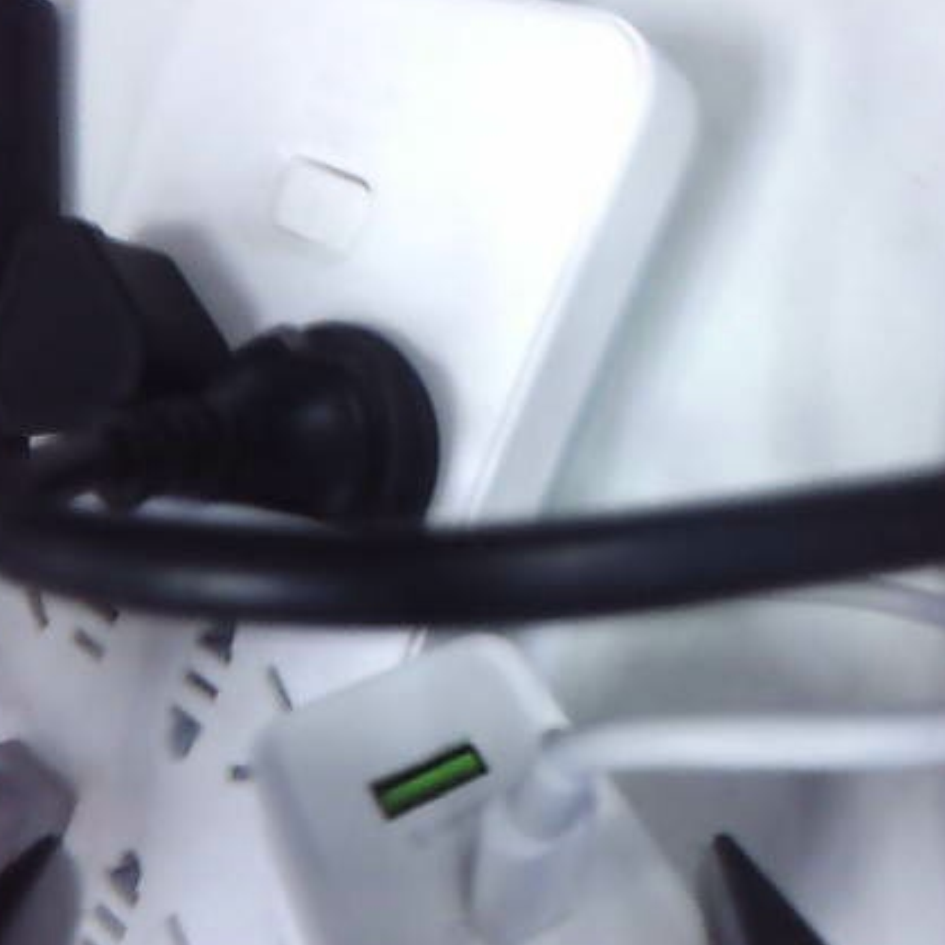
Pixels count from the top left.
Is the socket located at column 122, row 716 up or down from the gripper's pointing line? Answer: down
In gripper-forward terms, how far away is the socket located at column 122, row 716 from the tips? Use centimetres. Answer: ~5.5 cm
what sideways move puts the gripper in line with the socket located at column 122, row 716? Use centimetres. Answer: 5.0 cm left
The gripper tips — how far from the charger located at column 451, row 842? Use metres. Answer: ~0.006 m
